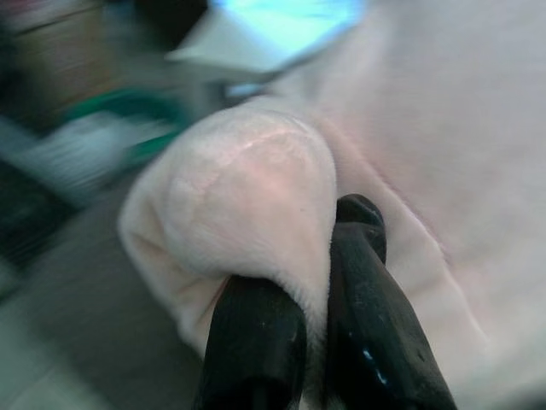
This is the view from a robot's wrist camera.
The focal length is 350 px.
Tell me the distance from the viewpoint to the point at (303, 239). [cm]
approximately 6.2 cm
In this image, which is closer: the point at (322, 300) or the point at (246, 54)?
the point at (322, 300)
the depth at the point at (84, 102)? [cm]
approximately 87.4 cm
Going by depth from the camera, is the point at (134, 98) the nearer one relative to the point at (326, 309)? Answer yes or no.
no
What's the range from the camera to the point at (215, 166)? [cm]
approximately 6.2 cm
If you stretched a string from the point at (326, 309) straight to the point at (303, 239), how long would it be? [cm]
approximately 1.3 cm
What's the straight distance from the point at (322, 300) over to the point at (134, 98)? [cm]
approximately 94.7 cm
